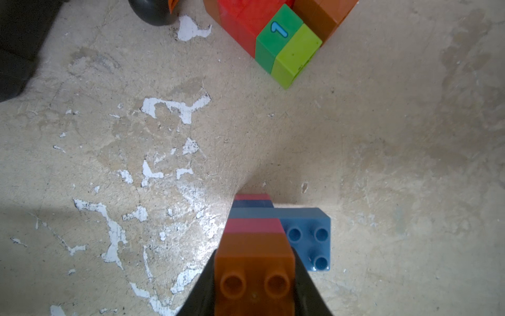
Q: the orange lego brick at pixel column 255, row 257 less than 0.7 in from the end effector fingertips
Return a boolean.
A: False
